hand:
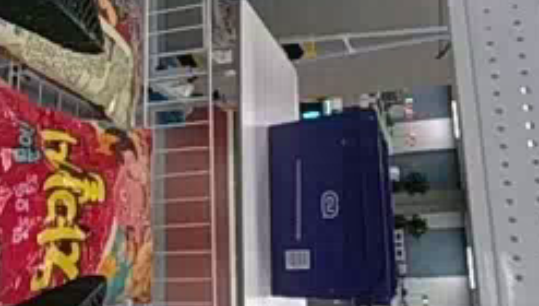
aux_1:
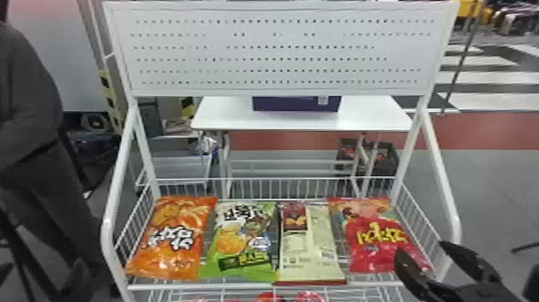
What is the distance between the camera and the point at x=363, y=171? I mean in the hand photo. approximately 50.5 inches
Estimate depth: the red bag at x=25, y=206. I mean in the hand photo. approximately 12.3 inches
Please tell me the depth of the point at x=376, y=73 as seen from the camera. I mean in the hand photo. approximately 98.8 inches
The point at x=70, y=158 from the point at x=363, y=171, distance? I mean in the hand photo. approximately 39.8 inches
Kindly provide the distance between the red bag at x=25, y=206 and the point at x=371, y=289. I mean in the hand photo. approximately 40.7 inches
